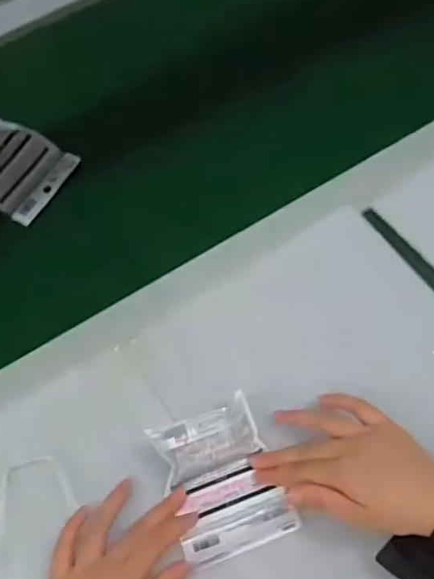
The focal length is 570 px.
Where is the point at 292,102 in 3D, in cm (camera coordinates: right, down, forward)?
(10.6, -25.0, 83.5)

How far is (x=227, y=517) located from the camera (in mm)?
451

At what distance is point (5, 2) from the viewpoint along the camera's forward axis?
801mm

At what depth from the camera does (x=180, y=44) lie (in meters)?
0.84

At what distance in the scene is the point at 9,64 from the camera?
2.606ft

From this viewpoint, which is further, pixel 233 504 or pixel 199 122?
pixel 199 122

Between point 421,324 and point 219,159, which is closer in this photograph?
point 421,324

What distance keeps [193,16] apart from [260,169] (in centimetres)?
21.2

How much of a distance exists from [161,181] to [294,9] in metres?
0.28

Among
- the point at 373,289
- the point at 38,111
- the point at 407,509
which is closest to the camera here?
the point at 407,509

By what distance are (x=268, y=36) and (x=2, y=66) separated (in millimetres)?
347

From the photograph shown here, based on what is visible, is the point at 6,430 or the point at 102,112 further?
the point at 102,112

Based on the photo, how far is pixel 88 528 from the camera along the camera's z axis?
17.18 inches

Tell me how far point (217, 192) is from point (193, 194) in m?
0.03

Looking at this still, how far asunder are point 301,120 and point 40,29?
1.174 feet

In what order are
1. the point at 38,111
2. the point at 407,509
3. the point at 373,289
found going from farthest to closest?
the point at 38,111 → the point at 373,289 → the point at 407,509

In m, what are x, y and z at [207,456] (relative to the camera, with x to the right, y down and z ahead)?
(-0.008, 0.139, 0.453)

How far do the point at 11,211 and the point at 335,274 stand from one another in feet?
1.15

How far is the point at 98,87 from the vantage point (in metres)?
0.83

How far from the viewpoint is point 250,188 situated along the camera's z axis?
2.795 ft

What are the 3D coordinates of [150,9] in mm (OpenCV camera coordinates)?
(-86, -360, 832)

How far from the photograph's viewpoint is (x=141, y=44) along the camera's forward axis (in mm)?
837

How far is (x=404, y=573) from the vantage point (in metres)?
0.39
